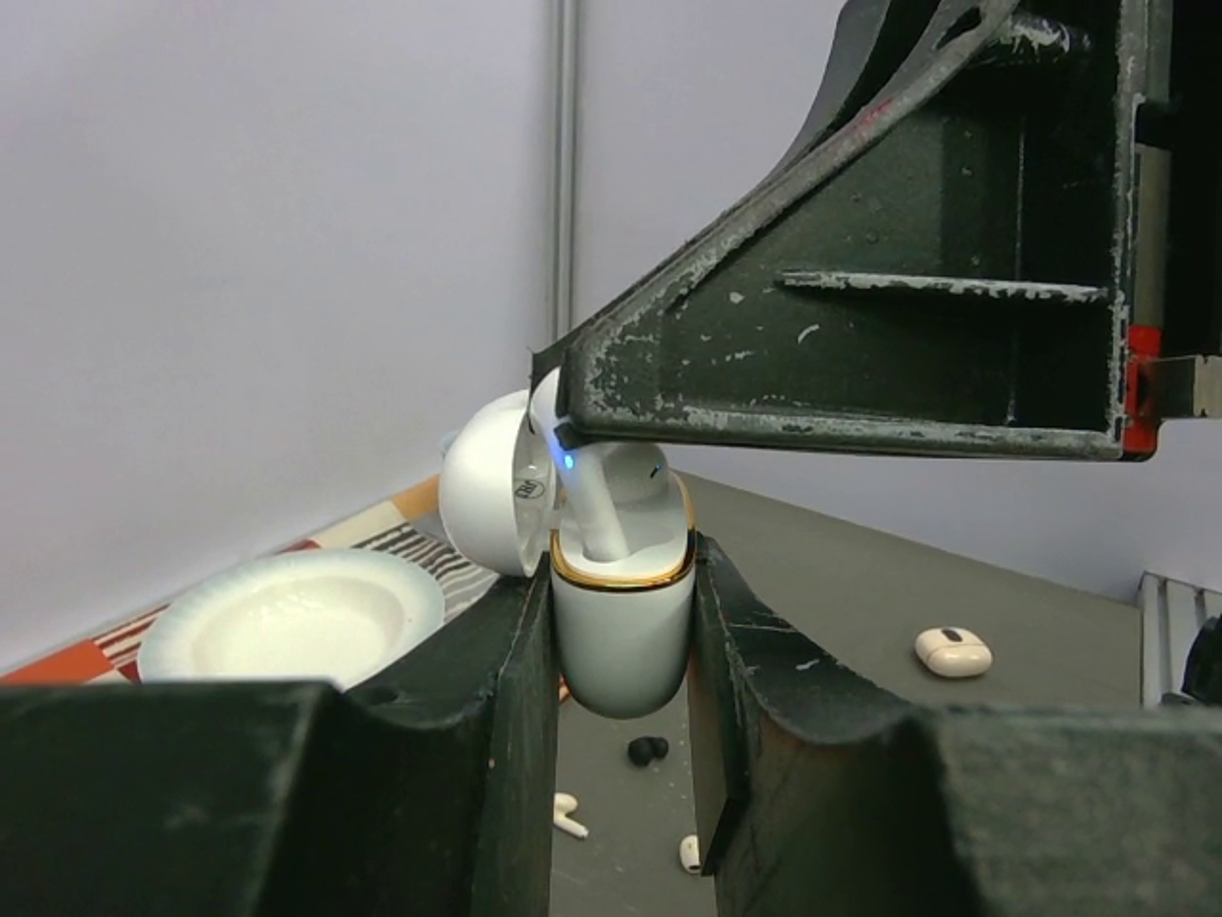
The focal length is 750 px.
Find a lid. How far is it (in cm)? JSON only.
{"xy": [499, 472], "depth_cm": 10.3}
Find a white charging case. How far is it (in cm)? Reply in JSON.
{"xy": [621, 610], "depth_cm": 10.5}
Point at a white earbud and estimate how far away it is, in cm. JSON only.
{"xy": [575, 830], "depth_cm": 43.8}
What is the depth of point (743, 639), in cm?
9.3
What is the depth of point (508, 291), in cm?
94.0
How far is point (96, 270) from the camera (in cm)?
55.4
